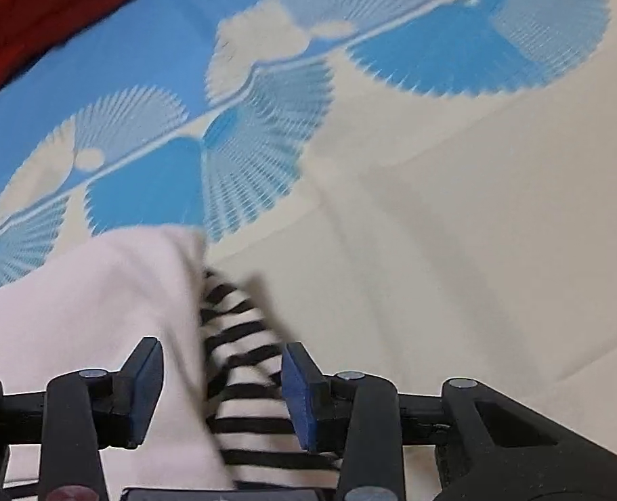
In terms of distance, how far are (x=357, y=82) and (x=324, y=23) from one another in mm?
113

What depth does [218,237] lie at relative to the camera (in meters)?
0.365

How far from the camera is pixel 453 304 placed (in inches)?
10.75

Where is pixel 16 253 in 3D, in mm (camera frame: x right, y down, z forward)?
(-293, 5, 454)

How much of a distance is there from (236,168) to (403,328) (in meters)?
0.200

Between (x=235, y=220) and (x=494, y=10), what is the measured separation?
297 mm

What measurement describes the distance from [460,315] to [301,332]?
0.093m

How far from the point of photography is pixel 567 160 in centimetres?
29.4

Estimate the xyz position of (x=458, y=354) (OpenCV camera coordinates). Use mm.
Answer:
(80, 54, 256)

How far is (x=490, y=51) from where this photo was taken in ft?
1.223

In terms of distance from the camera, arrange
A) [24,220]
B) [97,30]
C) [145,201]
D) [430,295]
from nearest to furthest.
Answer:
[430,295] → [145,201] → [24,220] → [97,30]

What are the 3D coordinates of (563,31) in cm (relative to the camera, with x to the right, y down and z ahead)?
(22.0, -17.6, 35.7)

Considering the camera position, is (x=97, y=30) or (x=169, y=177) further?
(x=97, y=30)

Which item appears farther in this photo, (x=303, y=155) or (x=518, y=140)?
(x=303, y=155)

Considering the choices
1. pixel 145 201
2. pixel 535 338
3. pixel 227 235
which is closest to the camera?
pixel 535 338

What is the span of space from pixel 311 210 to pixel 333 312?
0.082 meters

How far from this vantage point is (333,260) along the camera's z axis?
12.50 inches

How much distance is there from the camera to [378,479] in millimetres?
64

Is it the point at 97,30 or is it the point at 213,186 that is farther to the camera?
the point at 97,30

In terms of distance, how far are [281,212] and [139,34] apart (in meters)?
0.449

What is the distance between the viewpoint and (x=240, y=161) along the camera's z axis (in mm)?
403

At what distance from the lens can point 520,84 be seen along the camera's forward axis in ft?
1.125

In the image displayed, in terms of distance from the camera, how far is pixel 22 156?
1.873 ft
